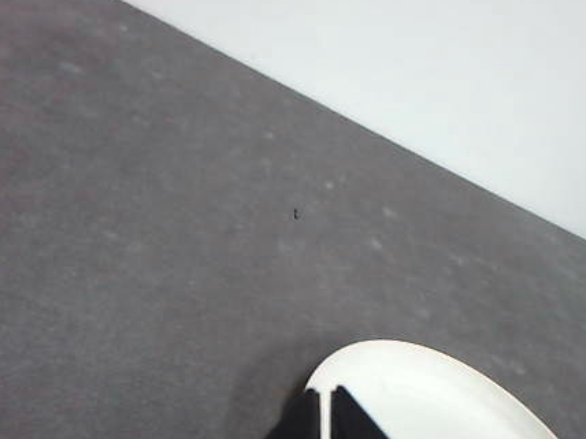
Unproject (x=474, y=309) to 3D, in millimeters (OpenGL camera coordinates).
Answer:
(153, -76, -512)

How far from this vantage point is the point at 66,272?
336 mm

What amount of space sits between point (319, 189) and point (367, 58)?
216 mm

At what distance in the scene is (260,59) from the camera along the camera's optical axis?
2.333 feet

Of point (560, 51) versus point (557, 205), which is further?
point (557, 205)

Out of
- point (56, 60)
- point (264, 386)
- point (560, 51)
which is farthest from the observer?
point (560, 51)

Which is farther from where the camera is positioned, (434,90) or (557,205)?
(557,205)

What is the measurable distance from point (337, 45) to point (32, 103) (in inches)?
13.88

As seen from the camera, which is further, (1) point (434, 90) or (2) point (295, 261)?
(1) point (434, 90)

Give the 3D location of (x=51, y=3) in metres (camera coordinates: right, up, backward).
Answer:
(-0.223, 0.200, -0.606)

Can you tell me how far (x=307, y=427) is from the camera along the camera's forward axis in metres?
0.101

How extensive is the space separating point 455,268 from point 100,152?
0.316m

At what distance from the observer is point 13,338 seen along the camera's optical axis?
0.288m

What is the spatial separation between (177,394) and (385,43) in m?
0.501

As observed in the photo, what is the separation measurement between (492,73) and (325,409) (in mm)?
505

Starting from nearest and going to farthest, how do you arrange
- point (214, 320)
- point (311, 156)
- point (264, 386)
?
point (264, 386) < point (214, 320) < point (311, 156)

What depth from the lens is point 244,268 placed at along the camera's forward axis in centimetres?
41.2

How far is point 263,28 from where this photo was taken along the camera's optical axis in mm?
693

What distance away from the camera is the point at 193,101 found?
22.86 inches

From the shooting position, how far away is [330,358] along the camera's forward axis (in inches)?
13.08

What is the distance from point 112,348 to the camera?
0.309 m

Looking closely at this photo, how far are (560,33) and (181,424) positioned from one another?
23.15 inches

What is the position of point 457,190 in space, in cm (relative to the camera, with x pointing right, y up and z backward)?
(19.4, 3.4, -72.4)
